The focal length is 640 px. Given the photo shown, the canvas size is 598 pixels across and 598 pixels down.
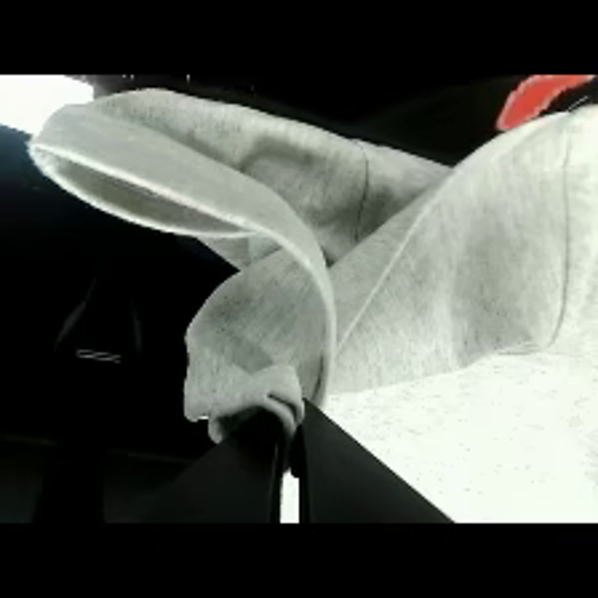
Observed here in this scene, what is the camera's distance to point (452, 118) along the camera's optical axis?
24.4 cm

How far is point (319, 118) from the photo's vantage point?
0.769 ft

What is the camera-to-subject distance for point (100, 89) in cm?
21.7

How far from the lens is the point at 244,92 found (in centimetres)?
22.6

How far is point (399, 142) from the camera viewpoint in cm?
24.4

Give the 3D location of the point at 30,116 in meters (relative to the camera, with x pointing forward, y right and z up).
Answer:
(0.218, -0.085, 0.066)

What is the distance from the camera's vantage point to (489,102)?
243mm

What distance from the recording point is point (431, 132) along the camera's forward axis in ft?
0.801

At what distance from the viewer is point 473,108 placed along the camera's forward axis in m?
0.243

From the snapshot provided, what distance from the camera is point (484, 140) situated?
0.821 ft

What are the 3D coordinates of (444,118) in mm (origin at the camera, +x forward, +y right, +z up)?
(243, 62, 73)
